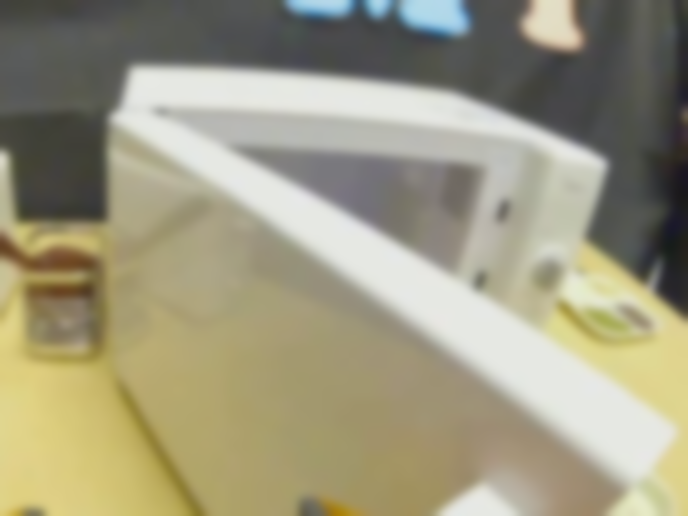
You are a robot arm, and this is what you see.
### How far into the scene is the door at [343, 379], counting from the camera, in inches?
7.6in

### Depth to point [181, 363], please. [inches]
12.1in

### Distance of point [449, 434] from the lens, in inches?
6.3in

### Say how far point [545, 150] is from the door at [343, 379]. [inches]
14.6in

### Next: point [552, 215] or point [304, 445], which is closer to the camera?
Point [304, 445]

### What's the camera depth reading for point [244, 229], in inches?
9.0in

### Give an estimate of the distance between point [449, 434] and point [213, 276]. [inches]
5.8in

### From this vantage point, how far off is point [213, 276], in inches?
10.2in

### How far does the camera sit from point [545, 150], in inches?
18.5in

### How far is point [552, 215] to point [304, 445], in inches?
14.7in

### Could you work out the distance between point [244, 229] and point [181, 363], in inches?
5.0in

